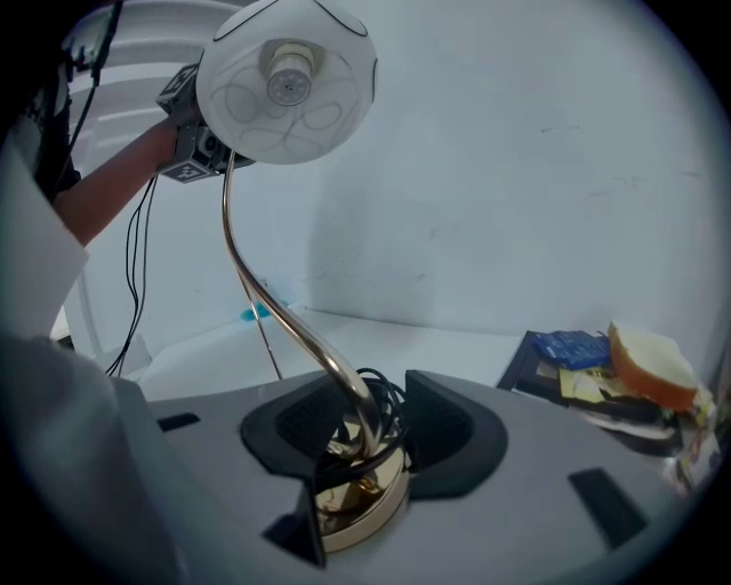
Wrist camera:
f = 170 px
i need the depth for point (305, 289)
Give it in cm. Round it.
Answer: 62
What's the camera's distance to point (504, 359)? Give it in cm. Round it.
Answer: 19
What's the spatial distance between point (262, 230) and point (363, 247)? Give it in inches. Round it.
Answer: 25
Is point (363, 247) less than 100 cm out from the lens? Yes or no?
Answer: yes
